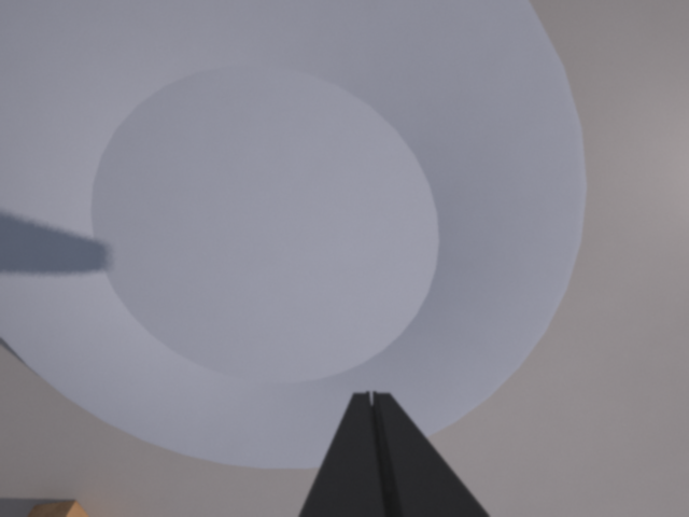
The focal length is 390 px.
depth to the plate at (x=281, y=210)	17 cm.
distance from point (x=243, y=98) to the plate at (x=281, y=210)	5 cm.
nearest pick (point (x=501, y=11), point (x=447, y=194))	Point (x=501, y=11).
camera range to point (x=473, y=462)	25 cm.
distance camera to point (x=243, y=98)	15 cm.
